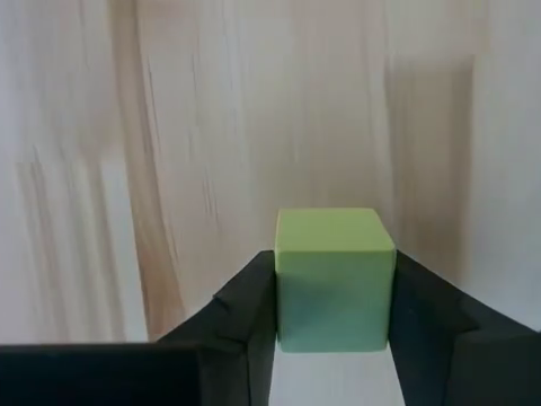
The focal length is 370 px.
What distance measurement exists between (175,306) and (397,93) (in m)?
0.109

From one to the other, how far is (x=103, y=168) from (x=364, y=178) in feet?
0.305

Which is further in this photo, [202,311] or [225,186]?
[225,186]

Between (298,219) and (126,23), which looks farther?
(126,23)

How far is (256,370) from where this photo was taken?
74 millimetres

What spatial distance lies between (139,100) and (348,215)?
0.275 feet

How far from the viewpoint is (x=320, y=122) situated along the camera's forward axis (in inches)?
5.01

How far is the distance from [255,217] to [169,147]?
0.039m

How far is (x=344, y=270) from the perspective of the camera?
8.6cm

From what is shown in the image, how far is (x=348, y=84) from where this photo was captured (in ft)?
0.413

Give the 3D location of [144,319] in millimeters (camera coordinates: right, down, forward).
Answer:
(-45, 42, 135)

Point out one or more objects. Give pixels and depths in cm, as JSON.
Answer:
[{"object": "light green cube", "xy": [334, 271], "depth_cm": 8.6}]

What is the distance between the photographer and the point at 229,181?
13.1 cm

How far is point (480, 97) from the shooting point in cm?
12.2

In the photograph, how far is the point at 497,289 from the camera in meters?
0.124

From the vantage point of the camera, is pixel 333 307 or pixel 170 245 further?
pixel 170 245

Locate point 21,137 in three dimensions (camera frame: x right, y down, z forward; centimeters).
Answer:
(-8.9, -2.4, 13.6)

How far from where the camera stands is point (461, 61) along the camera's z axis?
122mm
